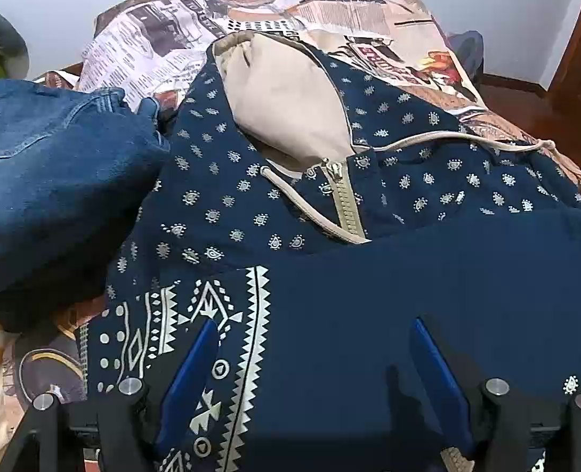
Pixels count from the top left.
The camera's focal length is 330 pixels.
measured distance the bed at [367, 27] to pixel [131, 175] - 59 centimeters
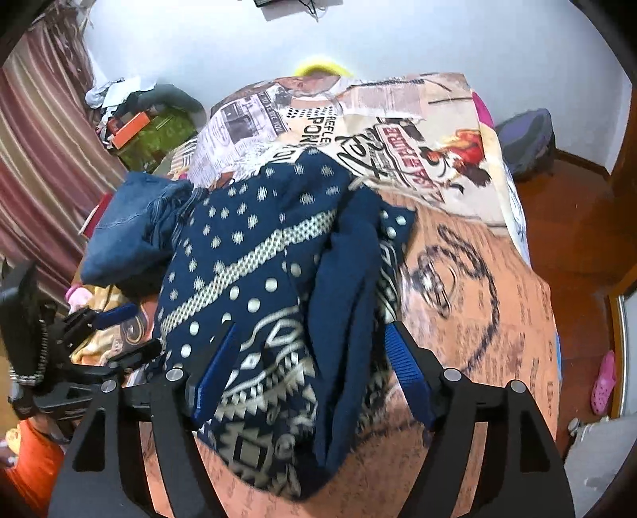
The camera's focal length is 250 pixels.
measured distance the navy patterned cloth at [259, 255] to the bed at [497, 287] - 21 centimeters
